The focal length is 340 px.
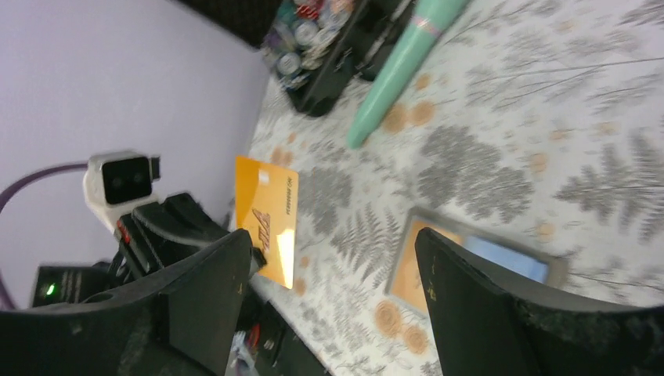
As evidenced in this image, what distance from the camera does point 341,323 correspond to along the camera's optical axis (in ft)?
1.448

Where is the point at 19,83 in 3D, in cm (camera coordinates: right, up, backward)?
(-51.9, 17.8, -55.1)

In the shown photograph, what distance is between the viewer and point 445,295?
0.108 meters

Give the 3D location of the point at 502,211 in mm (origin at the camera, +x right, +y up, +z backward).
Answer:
(152, -18, -307)

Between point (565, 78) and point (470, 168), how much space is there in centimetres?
10.8

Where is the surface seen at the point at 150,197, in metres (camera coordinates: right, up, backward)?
(-0.172, -0.005, -0.314)

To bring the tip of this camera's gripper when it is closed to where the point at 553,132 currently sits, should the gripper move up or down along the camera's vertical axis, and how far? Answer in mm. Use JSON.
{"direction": "up", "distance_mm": 68}

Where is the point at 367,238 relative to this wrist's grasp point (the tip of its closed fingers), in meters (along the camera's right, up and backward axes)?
(0.042, -0.040, -0.279)

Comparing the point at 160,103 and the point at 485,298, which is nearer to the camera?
the point at 485,298

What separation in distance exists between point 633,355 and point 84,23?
77.3cm

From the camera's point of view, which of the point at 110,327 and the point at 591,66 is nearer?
the point at 110,327

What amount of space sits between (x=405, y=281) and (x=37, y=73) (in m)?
0.674

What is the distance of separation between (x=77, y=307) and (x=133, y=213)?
0.802 feet

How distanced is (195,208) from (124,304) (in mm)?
248

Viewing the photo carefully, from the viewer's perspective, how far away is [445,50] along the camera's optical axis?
0.379 metres

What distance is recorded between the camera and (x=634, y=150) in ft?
0.795

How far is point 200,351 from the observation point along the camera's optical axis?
92mm

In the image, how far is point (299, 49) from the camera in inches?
19.53

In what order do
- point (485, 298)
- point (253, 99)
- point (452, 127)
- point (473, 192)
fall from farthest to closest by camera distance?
point (253, 99)
point (452, 127)
point (473, 192)
point (485, 298)

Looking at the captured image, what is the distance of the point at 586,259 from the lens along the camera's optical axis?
25.4cm

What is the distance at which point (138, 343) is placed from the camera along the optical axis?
64mm

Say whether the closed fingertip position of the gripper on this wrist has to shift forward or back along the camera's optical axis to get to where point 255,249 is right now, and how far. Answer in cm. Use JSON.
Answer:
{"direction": "forward", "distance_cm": 9.1}

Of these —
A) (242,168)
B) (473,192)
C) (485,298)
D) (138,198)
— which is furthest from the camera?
(473,192)

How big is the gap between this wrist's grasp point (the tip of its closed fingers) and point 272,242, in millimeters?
94

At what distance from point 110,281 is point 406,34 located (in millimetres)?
390

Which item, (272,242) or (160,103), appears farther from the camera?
(160,103)

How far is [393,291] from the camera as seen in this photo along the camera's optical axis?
1.207 ft
